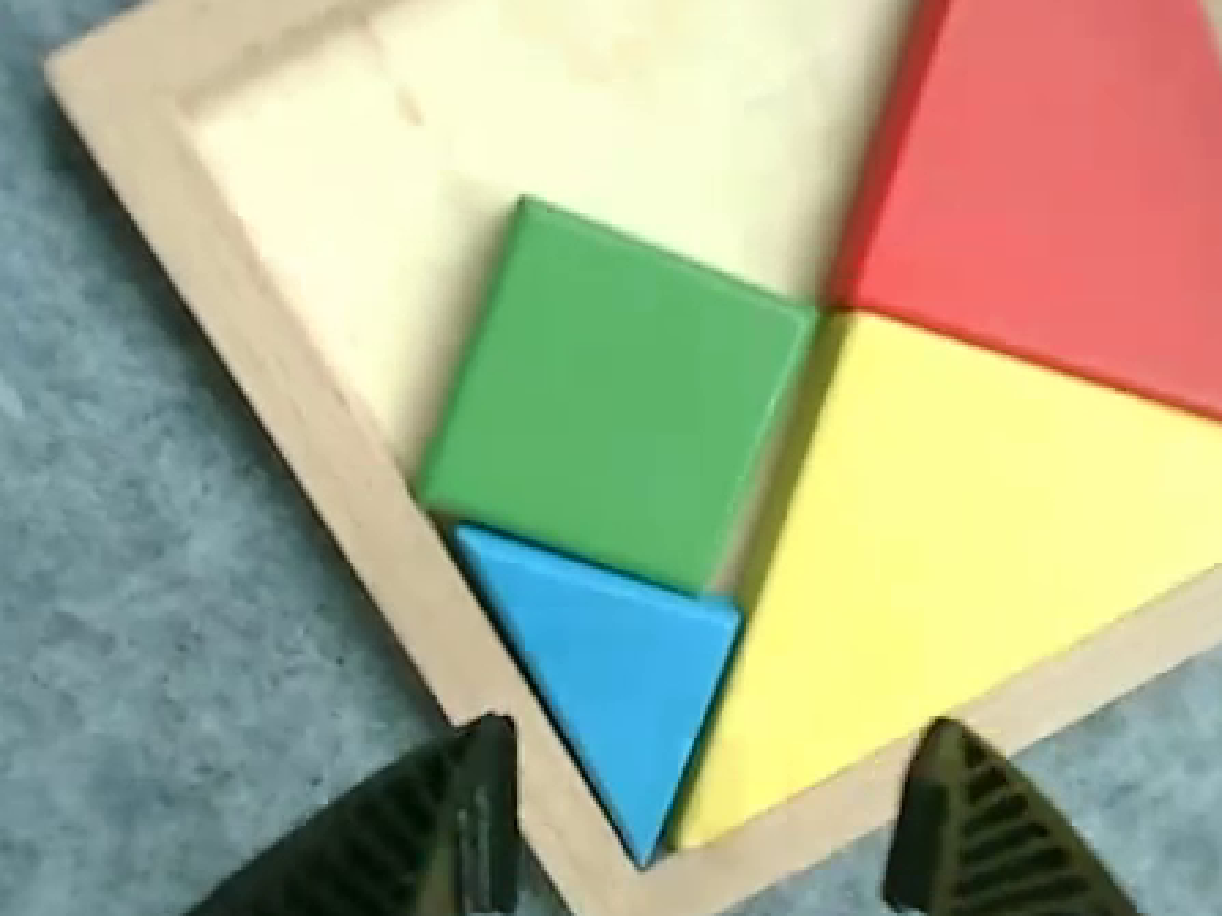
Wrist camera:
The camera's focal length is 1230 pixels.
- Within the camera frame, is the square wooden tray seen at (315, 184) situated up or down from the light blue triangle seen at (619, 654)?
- up
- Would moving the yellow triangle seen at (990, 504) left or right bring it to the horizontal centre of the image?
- left
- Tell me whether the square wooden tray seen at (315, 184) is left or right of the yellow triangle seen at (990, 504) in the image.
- left
